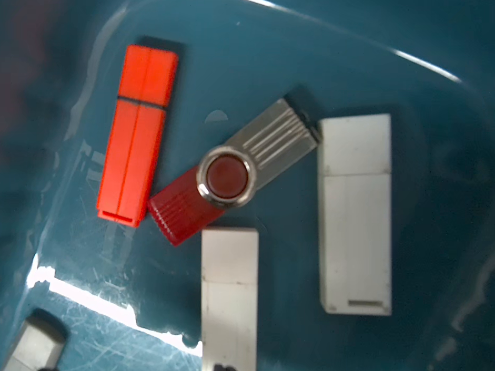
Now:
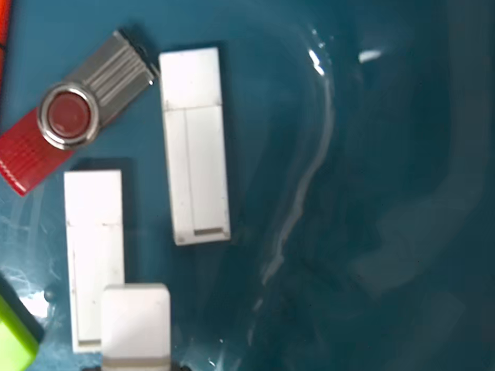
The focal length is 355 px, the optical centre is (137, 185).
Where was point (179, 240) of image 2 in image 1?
[330, 308]
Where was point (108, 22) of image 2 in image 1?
[271, 88]
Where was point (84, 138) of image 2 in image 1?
[240, 198]
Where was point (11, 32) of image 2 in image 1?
[176, 96]
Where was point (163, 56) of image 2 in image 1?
[326, 121]
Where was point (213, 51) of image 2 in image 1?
[385, 117]
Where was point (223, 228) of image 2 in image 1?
[383, 302]
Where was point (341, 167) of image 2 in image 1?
out of view
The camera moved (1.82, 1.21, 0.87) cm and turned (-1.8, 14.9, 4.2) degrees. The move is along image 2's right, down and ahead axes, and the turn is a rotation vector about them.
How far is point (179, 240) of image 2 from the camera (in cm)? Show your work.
Same point in image 1: (330, 308)
Lens distortion: small, but non-square pixels can throw off triangulation
Estimated depth ≈ 11.2 cm
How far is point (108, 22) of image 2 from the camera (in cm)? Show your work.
Same point in image 1: (271, 88)
Lens distortion: small, but non-square pixels can throw off triangulation
Estimated depth ≈ 10.9 cm
